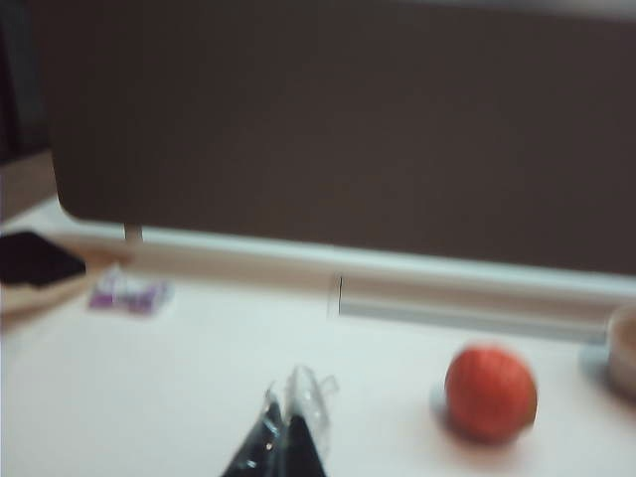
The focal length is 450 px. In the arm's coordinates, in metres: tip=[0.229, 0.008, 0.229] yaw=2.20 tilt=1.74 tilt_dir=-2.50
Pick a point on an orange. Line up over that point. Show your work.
Orange: at (490, 392)
Spot straight below the gripper: below the picture
Offset right in the picture ≈ 0.146 m
Offset up in the picture ≈ 0.220 m
Picture right, in the arm's axes = (cos(yaw), sin(yaw)) = (cos(2.20), sin(2.20)) = (-0.589, 0.808)
Picture up, in the arm's axes = (-sin(yaw), cos(yaw)) = (-0.808, -0.589)
Move = offset right × picture right + offset up × picture up = 0.146 × (-0.589, 0.808) + 0.220 × (-0.808, -0.589) = (-0.264, -0.012) m
Target = tip + move = (0.229, 0.008) + (-0.264, -0.012) = (-0.035, -0.004) m
Distance to move = √((-0.264)² + (-0.012)²) = 0.264 m
Lined up before the move (within 0.02 m)? 0.264 ≥ 0.02, so no
